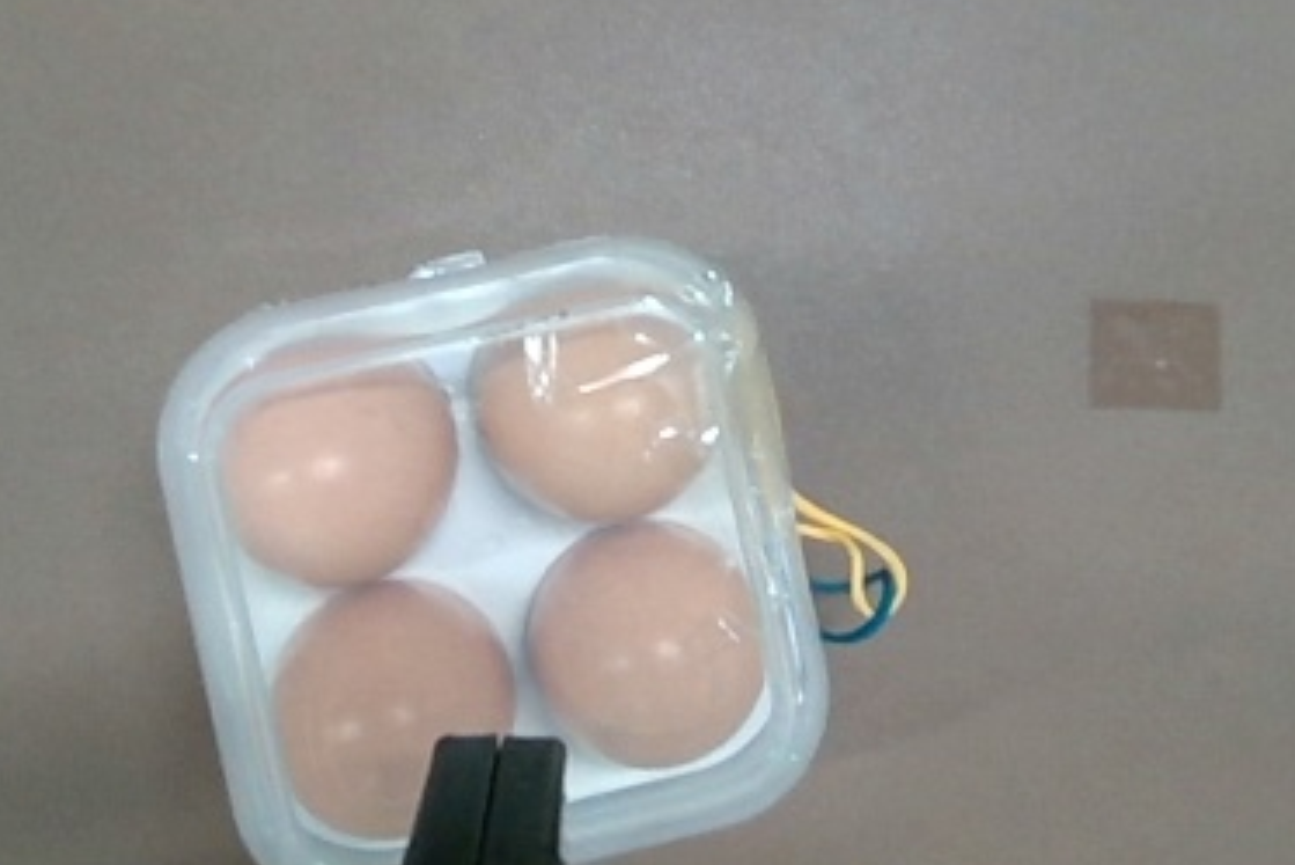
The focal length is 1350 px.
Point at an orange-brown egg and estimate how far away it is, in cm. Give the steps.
Pixel: (345, 463)
Endpoints: (231, 509), (457, 453)
Size in the image = √((457 - 231)² + (509 - 453)²) = 233 px
Physical size ≈ 4.0 cm
Depth = focal length · physical size / size in the image = 1350 · 4.0 / 233 = 23.2 cm
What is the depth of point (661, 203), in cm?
27.8
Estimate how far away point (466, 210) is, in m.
0.275
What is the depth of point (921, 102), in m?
0.284
